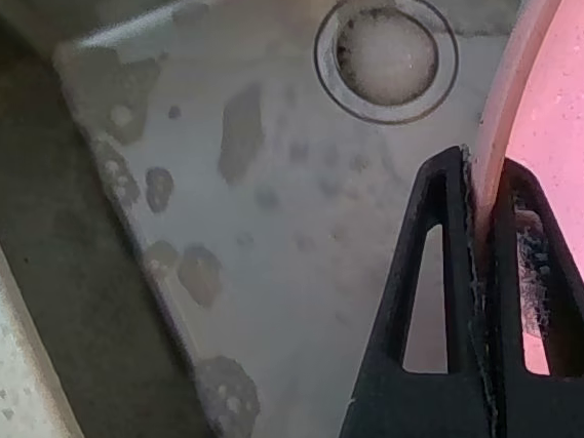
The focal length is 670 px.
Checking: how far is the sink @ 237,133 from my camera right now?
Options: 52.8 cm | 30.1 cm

52.8 cm

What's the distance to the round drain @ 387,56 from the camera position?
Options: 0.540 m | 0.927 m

0.540 m

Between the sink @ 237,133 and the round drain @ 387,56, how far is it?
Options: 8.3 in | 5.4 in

5.4 in

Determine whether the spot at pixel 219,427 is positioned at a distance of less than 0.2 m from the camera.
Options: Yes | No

No

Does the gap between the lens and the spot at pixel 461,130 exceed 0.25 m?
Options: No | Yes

Yes

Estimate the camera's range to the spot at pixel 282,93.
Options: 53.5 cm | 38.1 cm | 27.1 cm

53.5 cm

